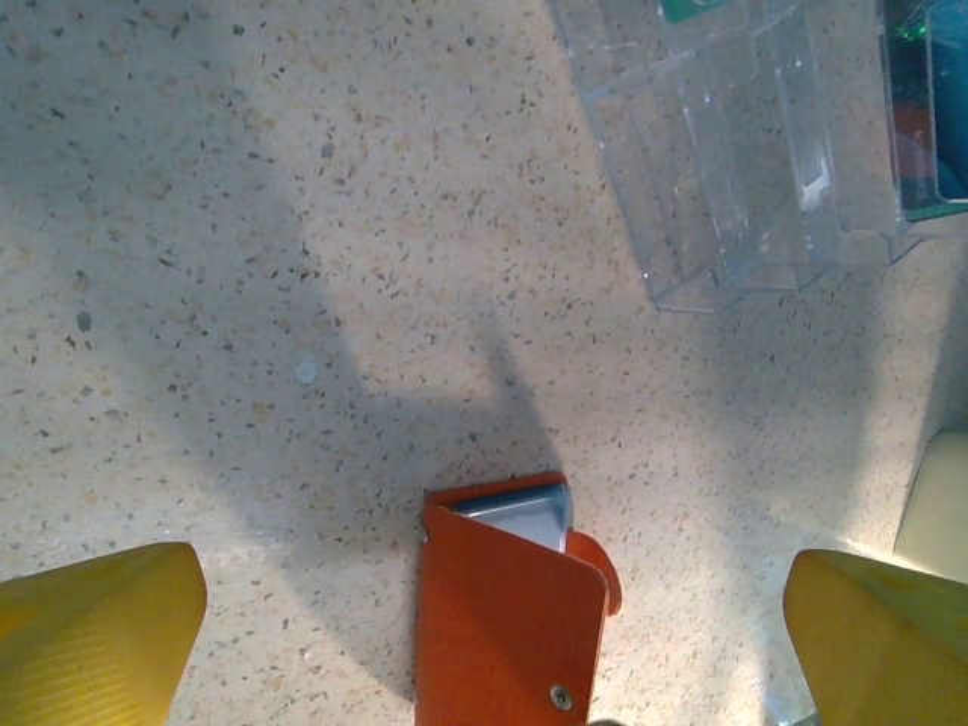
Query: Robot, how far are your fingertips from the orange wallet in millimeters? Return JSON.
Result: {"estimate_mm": 124}
